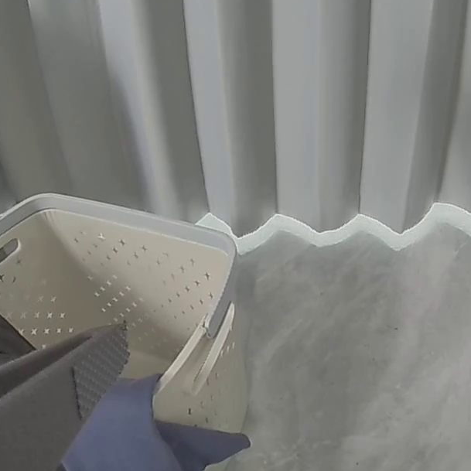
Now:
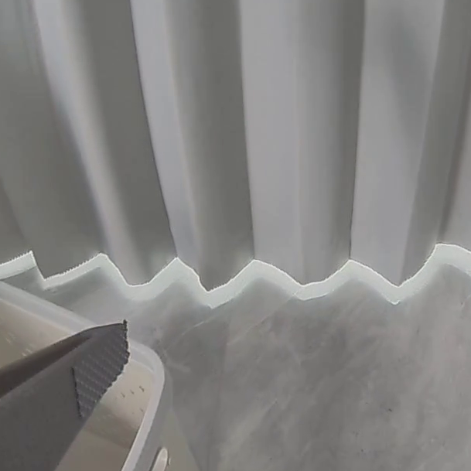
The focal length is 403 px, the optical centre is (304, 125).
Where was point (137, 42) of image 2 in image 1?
[188, 25]
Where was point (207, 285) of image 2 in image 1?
[237, 234]
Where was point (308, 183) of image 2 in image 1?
[327, 142]
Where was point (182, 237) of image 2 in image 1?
[216, 193]
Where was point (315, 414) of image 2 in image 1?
[333, 333]
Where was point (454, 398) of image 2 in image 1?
[449, 322]
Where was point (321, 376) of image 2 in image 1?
[337, 304]
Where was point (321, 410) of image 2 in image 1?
[338, 329]
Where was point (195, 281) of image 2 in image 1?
[226, 231]
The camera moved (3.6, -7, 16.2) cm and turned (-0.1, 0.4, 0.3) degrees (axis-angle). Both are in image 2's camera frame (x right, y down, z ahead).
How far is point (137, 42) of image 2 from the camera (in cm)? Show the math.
Match in image 1: (188, 25)
Lens distortion: too large to triangulate
Estimated depth ≈ 66.2 cm
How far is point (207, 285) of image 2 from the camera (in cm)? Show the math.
Match in image 1: (237, 234)
Lens distortion: too large to triangulate
Estimated depth ≈ 81.3 cm
